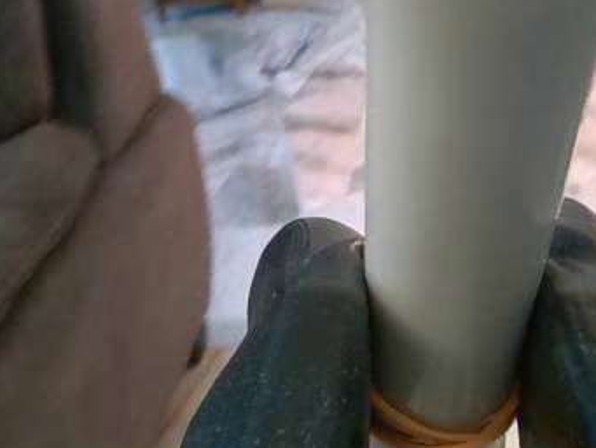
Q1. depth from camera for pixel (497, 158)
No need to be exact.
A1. 0.06 metres

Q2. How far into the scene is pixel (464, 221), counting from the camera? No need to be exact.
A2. 0.07 metres

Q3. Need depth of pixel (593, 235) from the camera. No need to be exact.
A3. 0.08 metres

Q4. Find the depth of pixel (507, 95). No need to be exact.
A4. 0.06 metres

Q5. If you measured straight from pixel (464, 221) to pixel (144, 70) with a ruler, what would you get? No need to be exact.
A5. 0.89 metres

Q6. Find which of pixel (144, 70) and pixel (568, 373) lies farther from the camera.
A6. pixel (144, 70)

